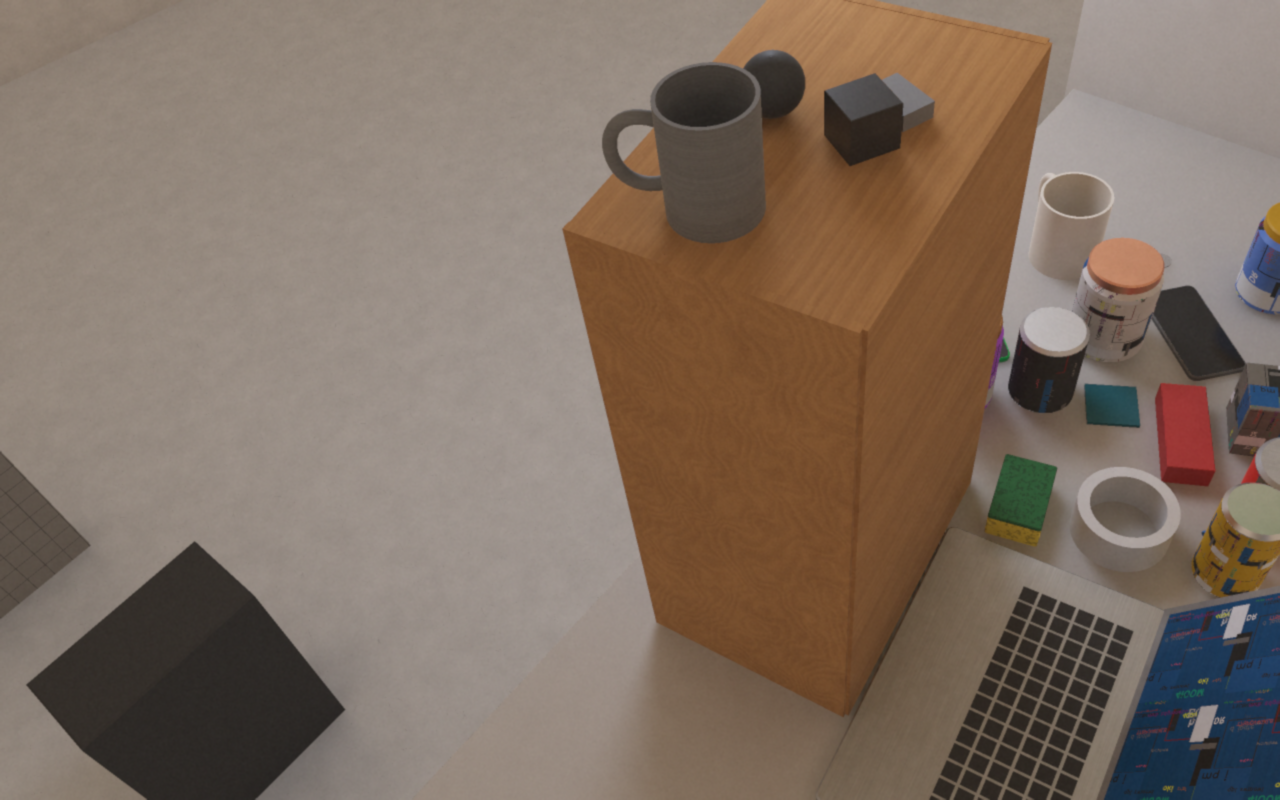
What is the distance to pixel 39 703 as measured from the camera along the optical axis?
224.2cm

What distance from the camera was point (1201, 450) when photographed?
3.997 ft

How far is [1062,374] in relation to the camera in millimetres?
1251

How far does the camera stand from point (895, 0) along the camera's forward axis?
3383 mm

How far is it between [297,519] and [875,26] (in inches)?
75.42

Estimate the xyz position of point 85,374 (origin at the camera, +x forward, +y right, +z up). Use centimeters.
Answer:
(281.0, -138.8, 6.4)

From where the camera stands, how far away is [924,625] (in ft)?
3.78

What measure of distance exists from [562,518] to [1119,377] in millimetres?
1296

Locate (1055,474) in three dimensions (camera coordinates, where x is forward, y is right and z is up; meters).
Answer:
(1.215, 0.450, -0.081)

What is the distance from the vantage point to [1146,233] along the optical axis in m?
1.47

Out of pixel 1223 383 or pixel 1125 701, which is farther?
pixel 1223 383

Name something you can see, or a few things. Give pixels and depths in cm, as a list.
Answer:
- jar (1119, 297): 125.9 cm

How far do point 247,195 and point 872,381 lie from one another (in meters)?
2.82

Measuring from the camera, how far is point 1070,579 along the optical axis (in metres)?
1.16

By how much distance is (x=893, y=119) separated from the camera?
74.9 cm

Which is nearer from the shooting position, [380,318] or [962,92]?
[962,92]

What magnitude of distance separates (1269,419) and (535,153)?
2.29 m

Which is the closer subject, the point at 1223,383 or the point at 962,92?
the point at 962,92
